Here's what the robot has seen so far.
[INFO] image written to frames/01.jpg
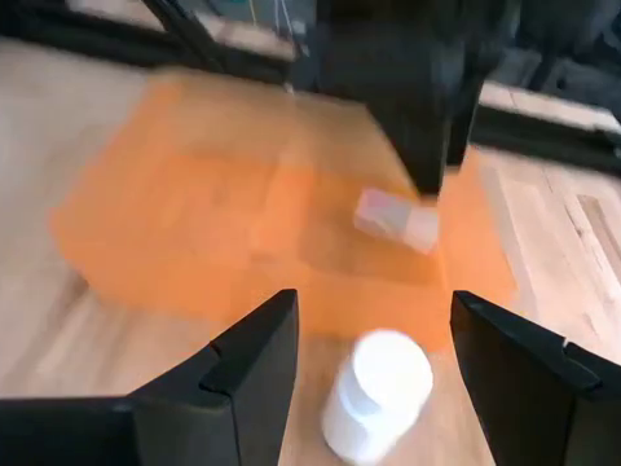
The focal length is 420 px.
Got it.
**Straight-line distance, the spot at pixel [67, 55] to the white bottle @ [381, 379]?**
47.4 cm

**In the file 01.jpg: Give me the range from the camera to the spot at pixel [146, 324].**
25.7 cm

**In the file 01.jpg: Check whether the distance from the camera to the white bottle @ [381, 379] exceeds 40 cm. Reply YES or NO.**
NO

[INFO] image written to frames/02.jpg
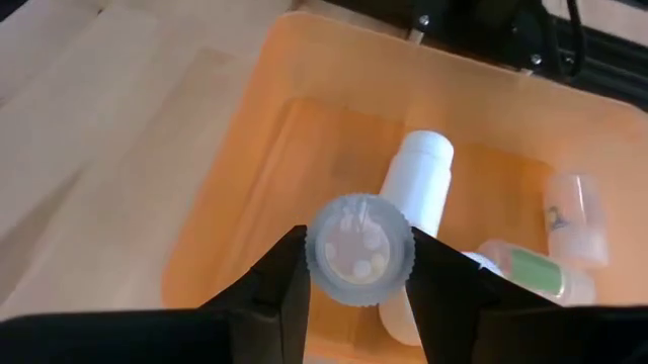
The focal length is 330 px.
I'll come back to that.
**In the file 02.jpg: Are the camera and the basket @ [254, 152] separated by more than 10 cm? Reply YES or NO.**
YES

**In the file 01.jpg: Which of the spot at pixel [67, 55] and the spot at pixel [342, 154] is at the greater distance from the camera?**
the spot at pixel [67, 55]

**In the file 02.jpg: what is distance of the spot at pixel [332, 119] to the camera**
25.1 cm

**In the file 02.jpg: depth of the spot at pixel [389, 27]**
30.3 cm

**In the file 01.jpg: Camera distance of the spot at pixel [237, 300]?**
24.1 cm

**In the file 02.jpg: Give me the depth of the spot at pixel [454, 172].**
24.9 cm

